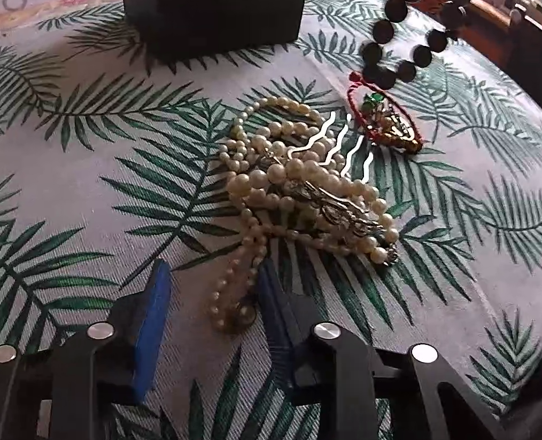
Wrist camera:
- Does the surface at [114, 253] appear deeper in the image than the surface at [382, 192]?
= no
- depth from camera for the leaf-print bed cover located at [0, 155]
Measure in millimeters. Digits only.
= 142
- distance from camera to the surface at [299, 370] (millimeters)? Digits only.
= 73
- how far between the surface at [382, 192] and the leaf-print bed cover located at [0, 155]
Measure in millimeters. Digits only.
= 221
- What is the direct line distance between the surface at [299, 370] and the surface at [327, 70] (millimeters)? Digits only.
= 225
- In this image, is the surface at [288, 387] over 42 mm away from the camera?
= yes
